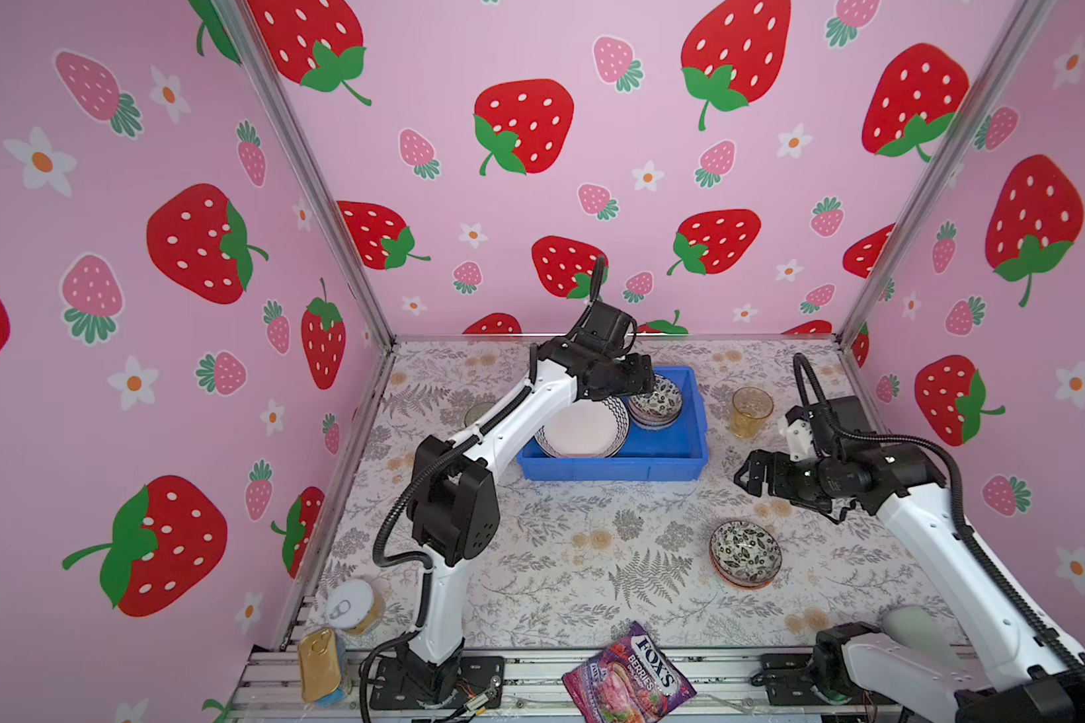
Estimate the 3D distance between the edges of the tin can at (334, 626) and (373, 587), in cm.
7.7
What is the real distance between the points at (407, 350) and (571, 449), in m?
0.527
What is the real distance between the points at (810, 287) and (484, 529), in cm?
98.9
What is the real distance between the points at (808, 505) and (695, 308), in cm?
63.8
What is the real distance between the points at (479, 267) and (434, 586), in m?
0.751
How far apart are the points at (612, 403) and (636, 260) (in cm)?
33.7
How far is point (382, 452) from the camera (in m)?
1.030
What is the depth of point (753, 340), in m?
1.239
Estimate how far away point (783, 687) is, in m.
0.747
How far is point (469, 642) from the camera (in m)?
0.801
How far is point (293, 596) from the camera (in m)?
0.885
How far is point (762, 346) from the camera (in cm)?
123.3
